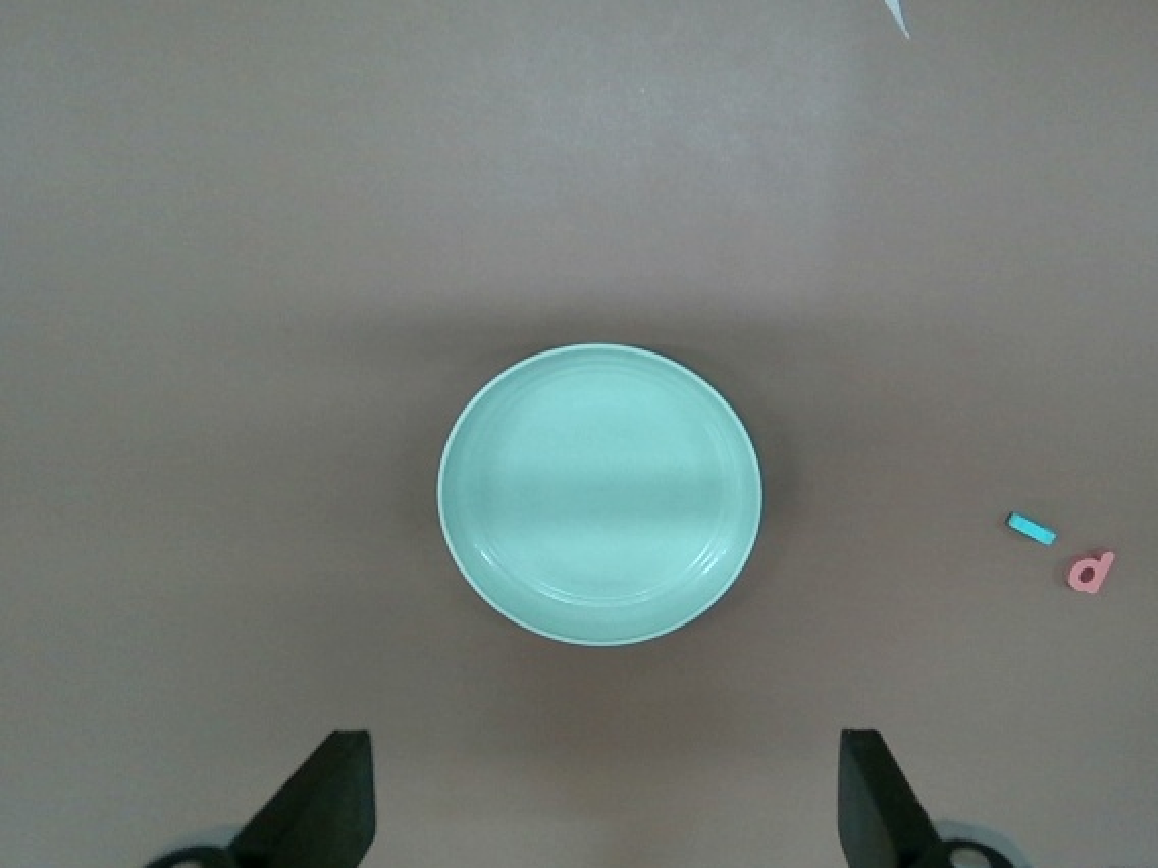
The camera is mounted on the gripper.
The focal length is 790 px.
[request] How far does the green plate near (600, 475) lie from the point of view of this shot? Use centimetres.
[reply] Along the camera's viewing axis, the green plate near (600, 475) is 50.6 cm out.
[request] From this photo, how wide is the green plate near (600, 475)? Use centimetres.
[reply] Measured across, the green plate near (600, 475) comes to 20.0 cm.
